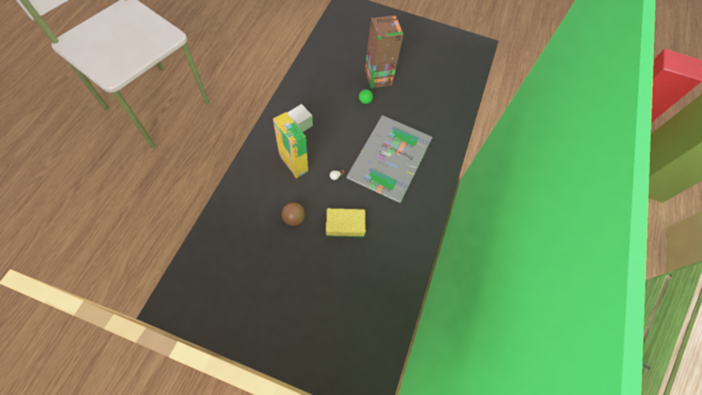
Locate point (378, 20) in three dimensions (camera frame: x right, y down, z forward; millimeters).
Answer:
(74, -473, 1061)

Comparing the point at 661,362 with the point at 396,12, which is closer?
the point at 661,362

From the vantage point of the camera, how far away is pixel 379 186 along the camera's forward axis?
1.05 meters

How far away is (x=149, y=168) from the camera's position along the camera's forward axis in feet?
6.64

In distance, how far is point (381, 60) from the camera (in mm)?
1113

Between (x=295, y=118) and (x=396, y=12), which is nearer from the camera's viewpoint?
(x=295, y=118)

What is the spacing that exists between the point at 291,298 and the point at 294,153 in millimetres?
342

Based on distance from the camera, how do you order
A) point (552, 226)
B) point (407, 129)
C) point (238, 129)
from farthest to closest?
point (238, 129) → point (407, 129) → point (552, 226)

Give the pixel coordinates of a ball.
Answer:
[366, 96]

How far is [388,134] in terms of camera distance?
112.5 cm

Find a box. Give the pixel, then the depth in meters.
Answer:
(291, 144), 0.911 meters

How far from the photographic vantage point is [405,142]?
111.7 cm

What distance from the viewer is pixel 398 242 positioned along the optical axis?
0.99 metres

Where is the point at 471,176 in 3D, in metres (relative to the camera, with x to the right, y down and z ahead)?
(0.550, -0.095, 1.815)

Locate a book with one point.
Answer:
(389, 158)

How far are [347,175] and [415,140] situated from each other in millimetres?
227

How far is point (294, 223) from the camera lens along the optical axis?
37.85 inches

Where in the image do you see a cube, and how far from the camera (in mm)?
(302,117), 1085 mm

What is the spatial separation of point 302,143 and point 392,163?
0.27m

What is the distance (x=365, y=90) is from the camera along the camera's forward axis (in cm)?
115.3

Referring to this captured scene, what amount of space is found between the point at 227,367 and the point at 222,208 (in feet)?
1.85
